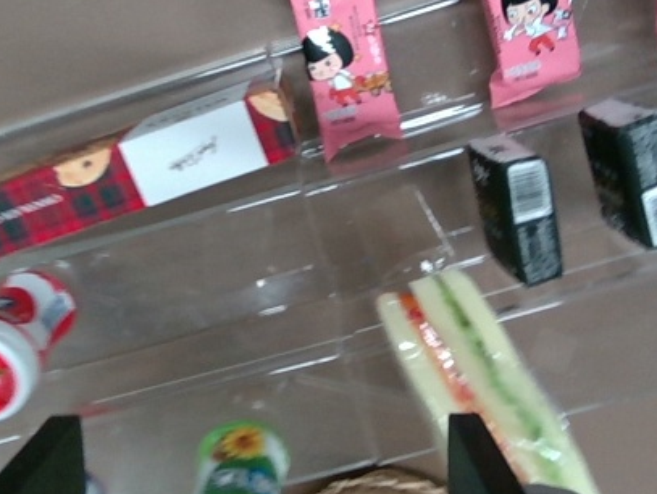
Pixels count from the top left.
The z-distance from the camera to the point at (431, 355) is 30.5cm.
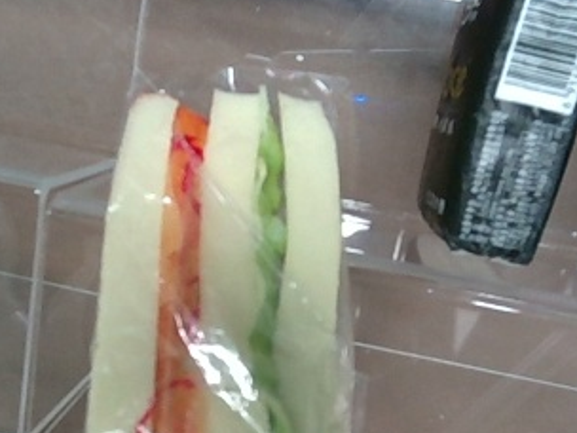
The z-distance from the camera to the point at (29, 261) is 19.8cm.
